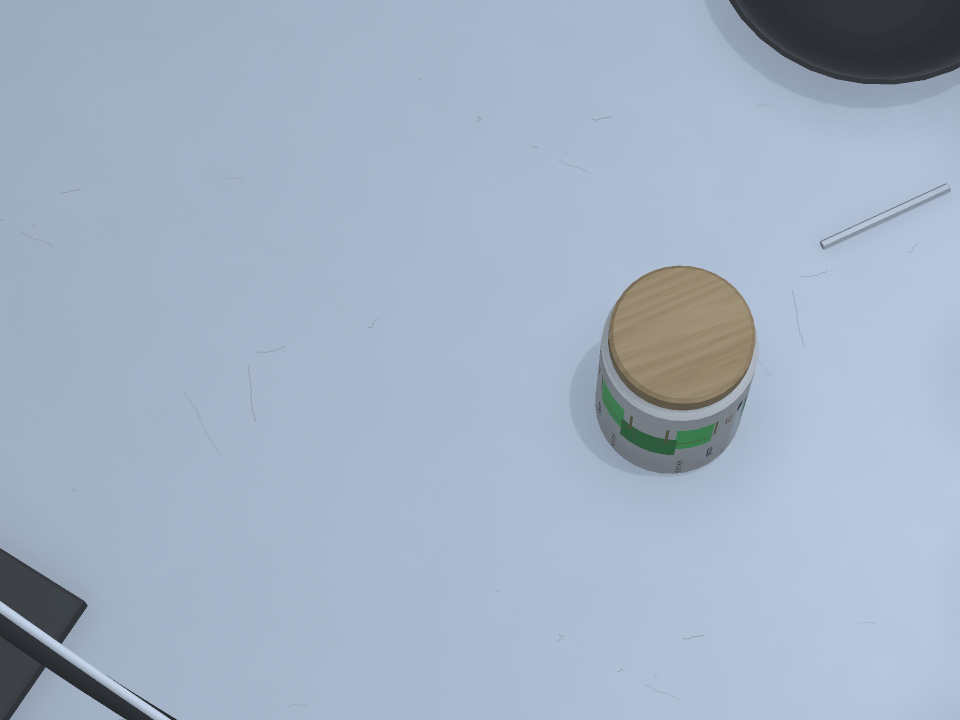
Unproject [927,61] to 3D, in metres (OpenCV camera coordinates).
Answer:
(0.249, -0.166, 1.356)

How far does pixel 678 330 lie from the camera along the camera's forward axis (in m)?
1.202

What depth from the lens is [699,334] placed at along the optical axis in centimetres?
120.1

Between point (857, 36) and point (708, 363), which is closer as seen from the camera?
point (708, 363)

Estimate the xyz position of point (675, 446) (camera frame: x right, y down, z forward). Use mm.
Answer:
(100, 44, 1249)

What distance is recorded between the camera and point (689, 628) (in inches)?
50.16

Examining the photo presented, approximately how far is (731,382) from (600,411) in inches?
4.30

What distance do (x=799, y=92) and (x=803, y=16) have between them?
4.6 cm

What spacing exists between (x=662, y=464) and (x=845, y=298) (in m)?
0.147

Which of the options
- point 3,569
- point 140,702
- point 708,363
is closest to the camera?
point 140,702

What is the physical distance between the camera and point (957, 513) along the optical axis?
1293 mm

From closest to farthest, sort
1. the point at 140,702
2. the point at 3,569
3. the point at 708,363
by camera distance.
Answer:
the point at 140,702 < the point at 708,363 < the point at 3,569

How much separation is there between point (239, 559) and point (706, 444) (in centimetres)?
25.4

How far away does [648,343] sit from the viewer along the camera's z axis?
47.25 inches

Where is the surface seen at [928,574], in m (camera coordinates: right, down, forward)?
(0.236, 0.113, 1.282)

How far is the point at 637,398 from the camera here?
120.8 centimetres

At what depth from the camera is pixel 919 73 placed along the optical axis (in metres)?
1.339

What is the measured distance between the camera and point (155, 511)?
1298 millimetres

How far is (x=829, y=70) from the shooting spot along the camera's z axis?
1.342 meters

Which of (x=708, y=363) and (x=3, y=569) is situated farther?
(x=3, y=569)

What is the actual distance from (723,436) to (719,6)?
27.4 centimetres

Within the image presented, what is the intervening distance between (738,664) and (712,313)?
193 millimetres
